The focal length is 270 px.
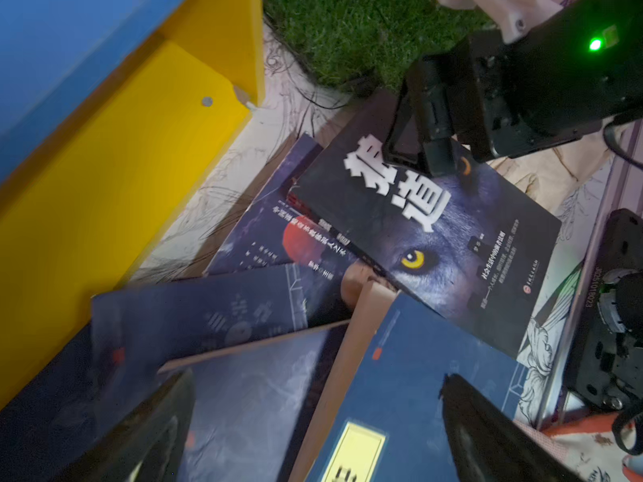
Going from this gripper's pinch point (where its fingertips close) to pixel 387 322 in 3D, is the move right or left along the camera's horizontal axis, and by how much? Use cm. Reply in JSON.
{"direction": "right", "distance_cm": 4.4}

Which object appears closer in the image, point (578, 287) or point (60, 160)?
point (60, 160)

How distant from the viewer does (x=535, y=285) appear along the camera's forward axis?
238 mm

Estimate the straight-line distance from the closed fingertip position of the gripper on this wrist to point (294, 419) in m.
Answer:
0.098

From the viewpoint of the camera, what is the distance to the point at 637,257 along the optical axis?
0.989ft

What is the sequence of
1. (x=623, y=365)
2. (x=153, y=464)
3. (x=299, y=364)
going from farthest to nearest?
(x=623, y=365), (x=299, y=364), (x=153, y=464)

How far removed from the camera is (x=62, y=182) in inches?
8.40

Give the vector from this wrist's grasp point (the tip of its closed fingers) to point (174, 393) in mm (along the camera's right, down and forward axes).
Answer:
(-42, -8, -18)

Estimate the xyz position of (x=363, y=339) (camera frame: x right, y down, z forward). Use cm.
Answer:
(2.7, 6.0, 17.8)

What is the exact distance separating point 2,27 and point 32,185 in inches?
6.27

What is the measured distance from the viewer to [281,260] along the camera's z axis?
212 millimetres

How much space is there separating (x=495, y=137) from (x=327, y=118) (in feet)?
0.558

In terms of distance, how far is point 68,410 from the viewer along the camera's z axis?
6.76 inches

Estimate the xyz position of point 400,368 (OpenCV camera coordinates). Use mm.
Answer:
(51, 77, 177)

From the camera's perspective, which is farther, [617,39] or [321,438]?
[321,438]

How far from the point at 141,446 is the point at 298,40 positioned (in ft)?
1.074

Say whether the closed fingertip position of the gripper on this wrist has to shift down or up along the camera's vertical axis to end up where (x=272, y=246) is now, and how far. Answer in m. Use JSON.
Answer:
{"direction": "up", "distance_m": 0.045}

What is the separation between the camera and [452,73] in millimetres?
163

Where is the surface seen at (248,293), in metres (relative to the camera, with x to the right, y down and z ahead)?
(-0.052, 0.035, 0.193)

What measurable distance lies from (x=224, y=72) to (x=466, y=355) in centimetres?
30.2

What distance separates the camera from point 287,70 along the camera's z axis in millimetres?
283

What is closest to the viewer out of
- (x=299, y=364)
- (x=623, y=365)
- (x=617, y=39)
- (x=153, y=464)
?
(x=153, y=464)

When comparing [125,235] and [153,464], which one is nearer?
[153,464]

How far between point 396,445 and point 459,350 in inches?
2.81

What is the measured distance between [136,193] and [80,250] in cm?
5.7

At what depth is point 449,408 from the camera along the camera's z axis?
9.8 centimetres

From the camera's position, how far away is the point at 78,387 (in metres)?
0.175
